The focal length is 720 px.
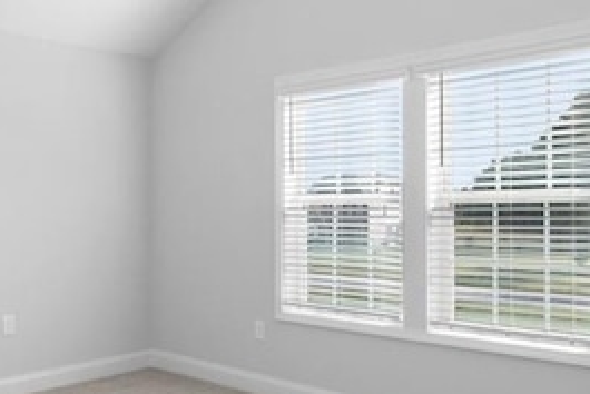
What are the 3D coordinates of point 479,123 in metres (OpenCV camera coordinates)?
(0.88, -0.35, 3.64)

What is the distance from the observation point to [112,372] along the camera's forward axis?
483 centimetres

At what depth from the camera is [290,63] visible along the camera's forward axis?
4343mm

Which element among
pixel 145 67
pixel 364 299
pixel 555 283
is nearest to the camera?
pixel 555 283

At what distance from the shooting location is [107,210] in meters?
4.88

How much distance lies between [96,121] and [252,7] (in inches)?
50.9

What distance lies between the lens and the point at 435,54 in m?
3.72

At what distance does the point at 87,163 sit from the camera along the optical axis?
476 cm

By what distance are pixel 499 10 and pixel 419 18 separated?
425 mm

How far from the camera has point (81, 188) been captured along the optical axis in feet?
15.5

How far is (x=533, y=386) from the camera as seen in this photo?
338 cm

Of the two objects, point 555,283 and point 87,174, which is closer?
point 555,283

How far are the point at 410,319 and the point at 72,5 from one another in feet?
8.86

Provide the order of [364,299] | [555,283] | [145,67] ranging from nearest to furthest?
[555,283], [364,299], [145,67]

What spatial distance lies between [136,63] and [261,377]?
235 centimetres

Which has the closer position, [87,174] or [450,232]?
[450,232]

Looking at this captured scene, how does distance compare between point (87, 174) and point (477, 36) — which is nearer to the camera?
point (477, 36)

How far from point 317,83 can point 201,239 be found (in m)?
1.34

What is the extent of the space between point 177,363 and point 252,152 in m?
1.58

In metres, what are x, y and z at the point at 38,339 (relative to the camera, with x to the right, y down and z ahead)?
(-1.64, 0.91, 4.44)

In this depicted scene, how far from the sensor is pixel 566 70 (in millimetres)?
3373

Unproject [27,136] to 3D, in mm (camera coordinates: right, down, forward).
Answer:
(-1689, -378, 4427)

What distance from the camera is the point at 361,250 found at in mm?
4115
